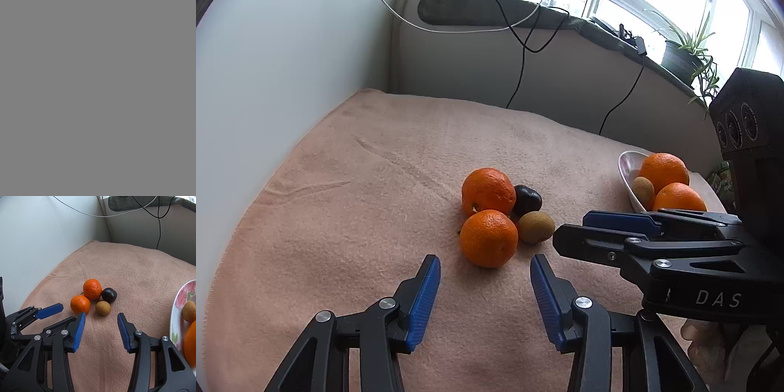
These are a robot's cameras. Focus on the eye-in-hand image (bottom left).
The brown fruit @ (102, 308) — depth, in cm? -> 14.6 centimetres
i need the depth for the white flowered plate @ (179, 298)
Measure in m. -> 0.101 metres
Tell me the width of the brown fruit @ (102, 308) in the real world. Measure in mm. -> 26 millimetres
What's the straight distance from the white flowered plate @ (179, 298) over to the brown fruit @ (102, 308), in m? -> 0.124 metres
